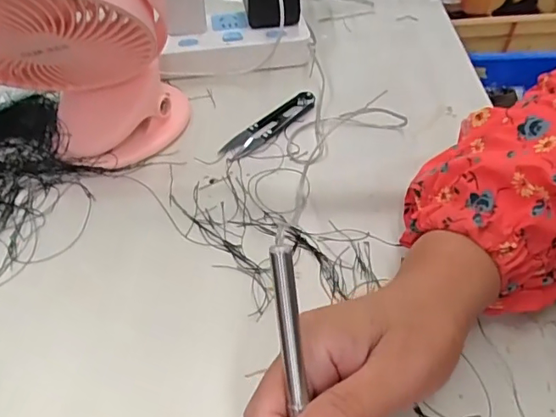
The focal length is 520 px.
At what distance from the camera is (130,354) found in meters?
0.310

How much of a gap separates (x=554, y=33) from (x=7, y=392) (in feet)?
4.256

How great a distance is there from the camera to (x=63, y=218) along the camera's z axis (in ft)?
1.175

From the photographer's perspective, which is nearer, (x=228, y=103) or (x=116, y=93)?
(x=116, y=93)

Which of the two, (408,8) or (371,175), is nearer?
(371,175)

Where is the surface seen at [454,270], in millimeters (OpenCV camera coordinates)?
(89, 31, 261)

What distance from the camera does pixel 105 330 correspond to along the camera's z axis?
0.318 m

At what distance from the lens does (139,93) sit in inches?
15.50

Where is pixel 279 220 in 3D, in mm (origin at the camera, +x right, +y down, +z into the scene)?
(1, 9, 364)

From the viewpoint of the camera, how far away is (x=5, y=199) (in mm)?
361

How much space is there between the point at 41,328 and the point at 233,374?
0.122 metres

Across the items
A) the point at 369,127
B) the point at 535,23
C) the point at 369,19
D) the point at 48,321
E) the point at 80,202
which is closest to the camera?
the point at 48,321

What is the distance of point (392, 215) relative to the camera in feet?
1.198

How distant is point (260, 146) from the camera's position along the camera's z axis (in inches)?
16.10

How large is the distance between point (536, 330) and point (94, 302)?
0.273m

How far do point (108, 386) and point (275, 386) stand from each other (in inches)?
5.14

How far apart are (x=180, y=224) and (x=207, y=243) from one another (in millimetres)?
24

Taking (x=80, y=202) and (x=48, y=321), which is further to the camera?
(x=80, y=202)

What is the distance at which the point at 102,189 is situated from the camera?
372 millimetres

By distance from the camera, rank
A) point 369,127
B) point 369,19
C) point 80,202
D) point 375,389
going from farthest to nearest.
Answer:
1. point 369,19
2. point 369,127
3. point 80,202
4. point 375,389

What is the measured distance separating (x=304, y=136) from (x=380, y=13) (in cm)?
21.5

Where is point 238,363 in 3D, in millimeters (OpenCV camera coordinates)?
(-23, 90, 303)

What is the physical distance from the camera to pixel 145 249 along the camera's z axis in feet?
1.158
